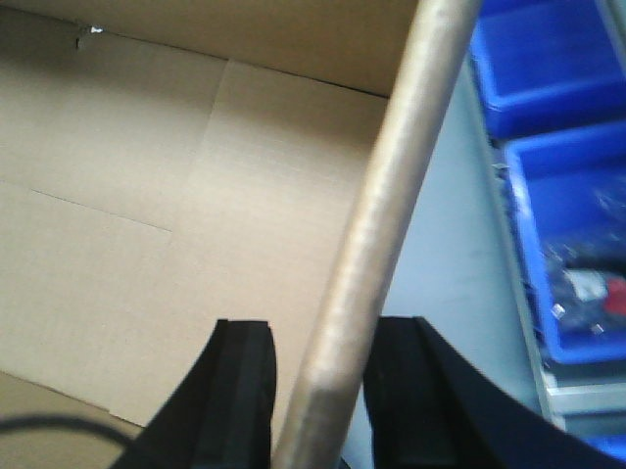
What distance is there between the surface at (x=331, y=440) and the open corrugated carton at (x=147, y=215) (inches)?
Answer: Around 10.4 in, point to point.
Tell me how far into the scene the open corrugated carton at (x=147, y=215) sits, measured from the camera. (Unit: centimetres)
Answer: Around 32.8 cm.
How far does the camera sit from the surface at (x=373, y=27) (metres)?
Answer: Maybe 0.229 m.
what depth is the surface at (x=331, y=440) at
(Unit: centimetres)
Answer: Estimated at 9.8 cm.
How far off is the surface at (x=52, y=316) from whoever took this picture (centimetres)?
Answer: 34.8 cm from the camera.
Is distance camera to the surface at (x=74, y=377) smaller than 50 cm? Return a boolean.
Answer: true
